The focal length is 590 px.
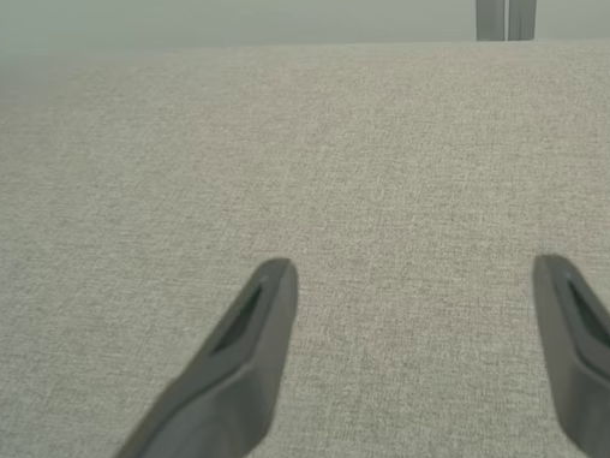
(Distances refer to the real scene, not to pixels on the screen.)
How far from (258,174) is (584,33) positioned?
56.3 centimetres

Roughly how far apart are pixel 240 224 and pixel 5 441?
0.136 meters

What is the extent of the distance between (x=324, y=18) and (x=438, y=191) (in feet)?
1.843

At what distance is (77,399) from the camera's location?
10.07 inches

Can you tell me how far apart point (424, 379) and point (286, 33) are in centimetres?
68.7

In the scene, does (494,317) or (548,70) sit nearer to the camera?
(494,317)

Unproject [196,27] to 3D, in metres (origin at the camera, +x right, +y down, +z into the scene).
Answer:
(-0.149, -0.283, 0.861)

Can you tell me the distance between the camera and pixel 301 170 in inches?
13.27

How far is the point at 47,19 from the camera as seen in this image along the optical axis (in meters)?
0.924

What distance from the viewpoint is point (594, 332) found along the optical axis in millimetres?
85

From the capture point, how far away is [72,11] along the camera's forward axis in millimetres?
903

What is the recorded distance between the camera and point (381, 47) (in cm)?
48.0

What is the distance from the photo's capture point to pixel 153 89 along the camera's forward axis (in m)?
0.465

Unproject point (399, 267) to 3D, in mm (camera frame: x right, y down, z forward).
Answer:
(43, 18, 266)

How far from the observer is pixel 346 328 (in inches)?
9.72

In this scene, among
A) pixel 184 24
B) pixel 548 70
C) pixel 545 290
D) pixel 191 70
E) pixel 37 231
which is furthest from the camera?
pixel 184 24

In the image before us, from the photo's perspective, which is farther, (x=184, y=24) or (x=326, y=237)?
(x=184, y=24)

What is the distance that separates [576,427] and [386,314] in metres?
0.168

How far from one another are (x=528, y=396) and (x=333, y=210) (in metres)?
0.136

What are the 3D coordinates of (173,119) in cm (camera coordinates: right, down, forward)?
(-8.6, -7.3, 41.5)

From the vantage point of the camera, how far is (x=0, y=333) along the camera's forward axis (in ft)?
0.960

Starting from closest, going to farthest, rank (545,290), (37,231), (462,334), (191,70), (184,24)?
(545,290), (462,334), (37,231), (191,70), (184,24)
